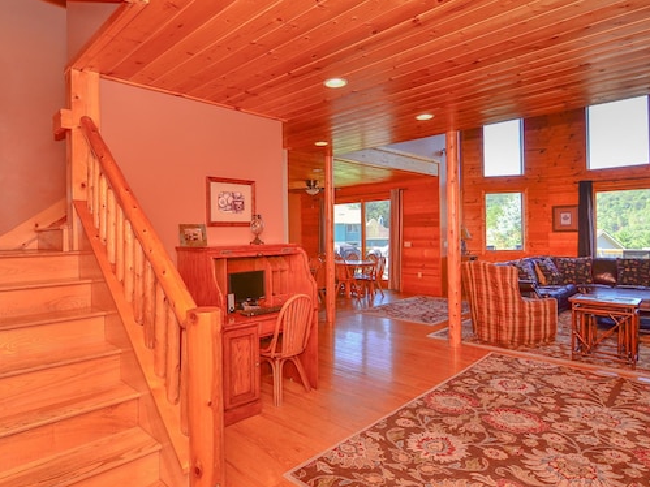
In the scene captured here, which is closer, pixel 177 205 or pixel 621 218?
pixel 177 205

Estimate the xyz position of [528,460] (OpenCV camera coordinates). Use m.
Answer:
(1.17, 1.26, 2.49)

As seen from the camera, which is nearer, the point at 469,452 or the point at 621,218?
the point at 469,452

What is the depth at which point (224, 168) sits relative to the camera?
3.65 meters

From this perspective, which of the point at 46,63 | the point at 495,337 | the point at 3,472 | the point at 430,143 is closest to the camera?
the point at 3,472

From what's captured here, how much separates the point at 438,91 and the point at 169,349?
117 inches

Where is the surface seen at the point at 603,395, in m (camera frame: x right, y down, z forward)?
(2.23, 1.22, 3.47)

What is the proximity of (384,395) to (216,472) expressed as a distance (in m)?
2.02

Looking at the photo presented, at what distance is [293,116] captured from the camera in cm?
414

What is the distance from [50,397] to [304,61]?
2.49 m

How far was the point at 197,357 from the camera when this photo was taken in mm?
1644

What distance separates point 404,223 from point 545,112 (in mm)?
5543

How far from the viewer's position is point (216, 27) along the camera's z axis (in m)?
2.30

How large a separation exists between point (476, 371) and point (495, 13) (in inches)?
122

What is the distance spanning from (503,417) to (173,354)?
2.43 meters

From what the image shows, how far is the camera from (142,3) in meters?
1.98

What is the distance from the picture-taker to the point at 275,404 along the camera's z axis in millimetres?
3237

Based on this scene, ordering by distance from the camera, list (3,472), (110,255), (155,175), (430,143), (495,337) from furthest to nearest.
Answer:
(430,143), (495,337), (155,175), (110,255), (3,472)

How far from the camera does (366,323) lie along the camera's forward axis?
6.19 meters

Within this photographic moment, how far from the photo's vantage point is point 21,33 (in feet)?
12.0

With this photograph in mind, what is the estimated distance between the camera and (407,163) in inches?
313

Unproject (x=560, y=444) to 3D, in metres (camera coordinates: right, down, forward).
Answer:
(1.46, 1.25, 2.68)

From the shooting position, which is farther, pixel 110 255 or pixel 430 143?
pixel 430 143
